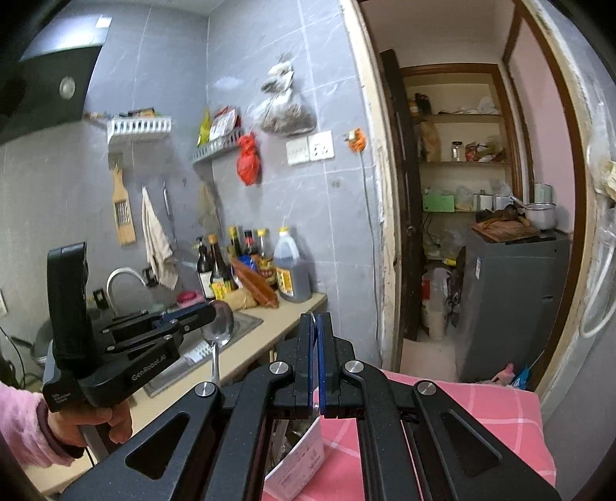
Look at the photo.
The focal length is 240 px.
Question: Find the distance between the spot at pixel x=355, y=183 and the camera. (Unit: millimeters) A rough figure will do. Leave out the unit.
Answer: 666

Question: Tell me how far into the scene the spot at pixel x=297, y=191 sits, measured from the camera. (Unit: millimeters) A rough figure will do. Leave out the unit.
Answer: 781

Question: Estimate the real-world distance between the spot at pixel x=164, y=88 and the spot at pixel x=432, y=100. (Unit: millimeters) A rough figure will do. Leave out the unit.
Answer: 1867

